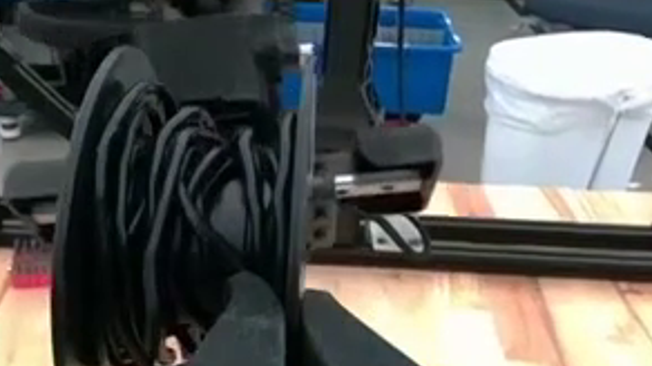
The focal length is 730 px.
[INFO] the surface at (610, 1) camera depth (inches): 101.1
[INFO] the surface at (474, 266)/the surface at (233, 32) closer to camera: surface at (233, 32)
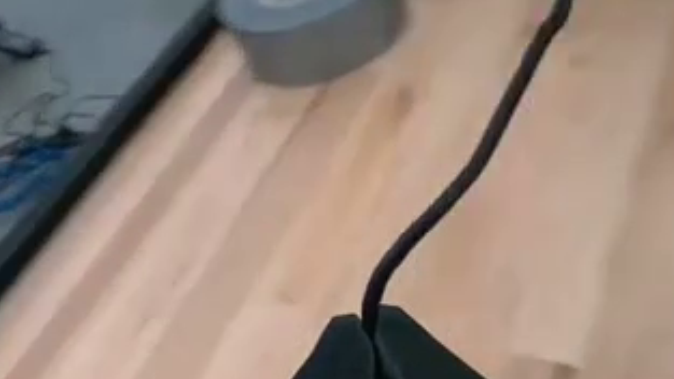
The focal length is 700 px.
[INFO] the surface at (44, 13) camera depth (inches): 108.2
[INFO] the surface at (446, 341)/the surface at (52, 102) closer to camera: surface at (446, 341)
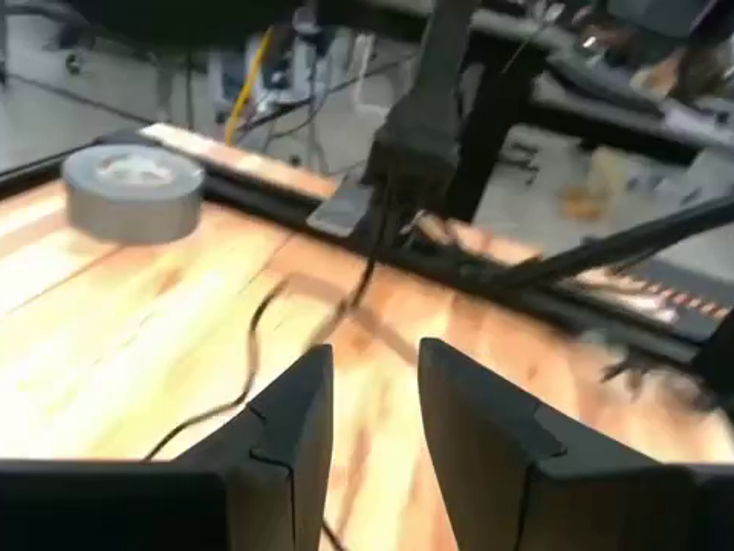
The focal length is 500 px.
[INFO] the surface at (496, 384) camera depth (inches): 3.3
[INFO] the surface at (563, 228)/the surface at (421, 129) closer to camera: surface at (421, 129)
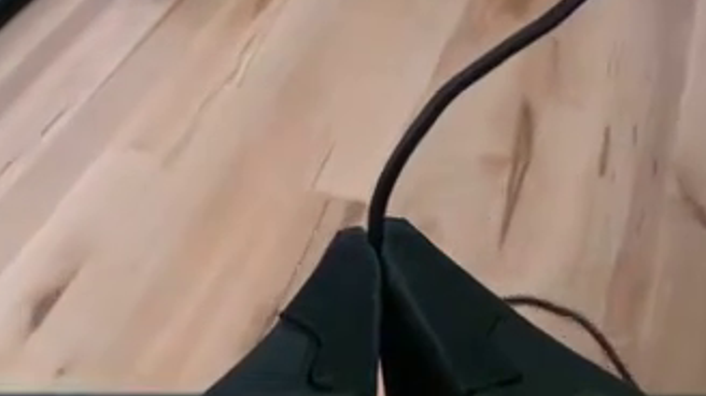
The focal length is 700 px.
[INFO] the surface at (354, 26) camera depth (inches): 18.1
[INFO] the surface at (640, 227)/the surface at (358, 248) closer to camera: surface at (358, 248)
